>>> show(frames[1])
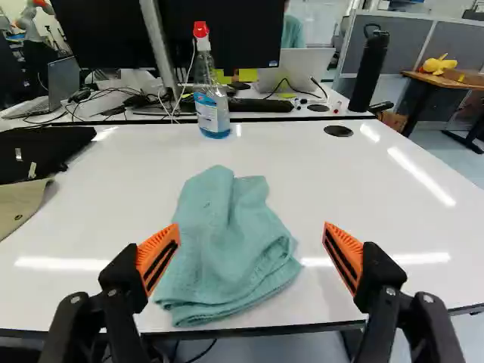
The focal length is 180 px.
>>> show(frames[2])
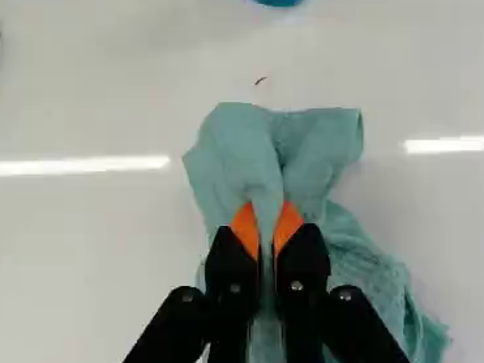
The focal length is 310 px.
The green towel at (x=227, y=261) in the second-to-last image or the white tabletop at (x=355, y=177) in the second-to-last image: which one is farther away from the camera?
the white tabletop
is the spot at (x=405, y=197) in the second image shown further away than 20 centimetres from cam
yep
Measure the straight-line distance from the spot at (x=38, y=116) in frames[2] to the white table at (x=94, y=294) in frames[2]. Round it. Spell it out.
twenty-one centimetres
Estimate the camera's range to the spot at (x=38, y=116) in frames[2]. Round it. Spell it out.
thirty-five centimetres
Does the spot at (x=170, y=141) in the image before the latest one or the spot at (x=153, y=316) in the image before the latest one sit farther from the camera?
the spot at (x=170, y=141) in the image before the latest one
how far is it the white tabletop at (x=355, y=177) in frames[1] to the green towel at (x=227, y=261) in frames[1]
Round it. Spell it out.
thirty-four centimetres
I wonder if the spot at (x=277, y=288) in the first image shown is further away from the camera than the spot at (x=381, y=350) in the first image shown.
yep
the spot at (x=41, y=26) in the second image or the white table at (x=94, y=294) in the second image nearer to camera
the white table at (x=94, y=294) in the second image
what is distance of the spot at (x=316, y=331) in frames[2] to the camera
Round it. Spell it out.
eleven centimetres
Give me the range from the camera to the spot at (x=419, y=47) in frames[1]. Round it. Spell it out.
one hundred eighty-four centimetres
